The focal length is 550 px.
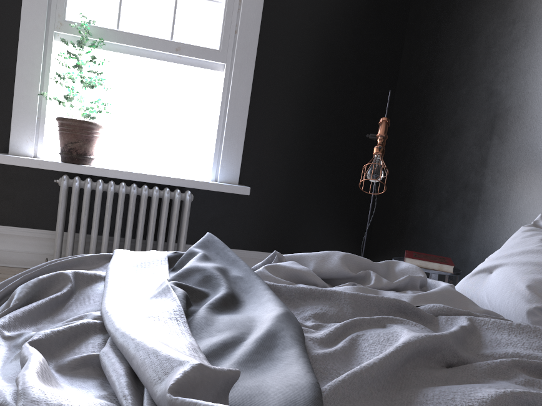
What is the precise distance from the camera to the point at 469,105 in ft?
13.5

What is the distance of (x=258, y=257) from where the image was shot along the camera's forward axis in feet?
16.5

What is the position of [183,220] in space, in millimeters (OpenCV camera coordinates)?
(-703, 142, 4451)

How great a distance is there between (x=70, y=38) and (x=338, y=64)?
2282 mm

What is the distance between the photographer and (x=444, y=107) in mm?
4416

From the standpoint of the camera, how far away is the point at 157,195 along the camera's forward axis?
4369mm

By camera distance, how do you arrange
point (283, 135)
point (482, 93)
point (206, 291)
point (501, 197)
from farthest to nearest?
point (283, 135)
point (482, 93)
point (501, 197)
point (206, 291)

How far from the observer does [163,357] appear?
974mm

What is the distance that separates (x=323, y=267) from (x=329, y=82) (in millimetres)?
3147

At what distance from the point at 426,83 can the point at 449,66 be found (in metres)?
0.31

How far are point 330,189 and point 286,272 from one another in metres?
3.10

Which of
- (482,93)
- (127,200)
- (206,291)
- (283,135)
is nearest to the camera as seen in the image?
(206,291)

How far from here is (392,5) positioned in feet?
16.8

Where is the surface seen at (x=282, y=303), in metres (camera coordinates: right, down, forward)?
(0.03, 0.29, 1.59)

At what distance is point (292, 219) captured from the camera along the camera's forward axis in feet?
16.7

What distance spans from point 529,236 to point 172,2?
3316mm

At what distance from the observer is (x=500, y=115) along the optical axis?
12.3 feet

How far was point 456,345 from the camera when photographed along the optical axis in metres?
1.56

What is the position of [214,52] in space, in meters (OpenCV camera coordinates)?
(-0.47, -1.24, 4.64)

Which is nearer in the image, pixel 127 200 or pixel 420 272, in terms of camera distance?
pixel 420 272

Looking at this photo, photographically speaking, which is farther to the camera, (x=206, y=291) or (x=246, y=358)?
(x=206, y=291)

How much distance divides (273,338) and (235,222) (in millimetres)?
3685

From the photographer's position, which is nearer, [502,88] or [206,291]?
[206,291]
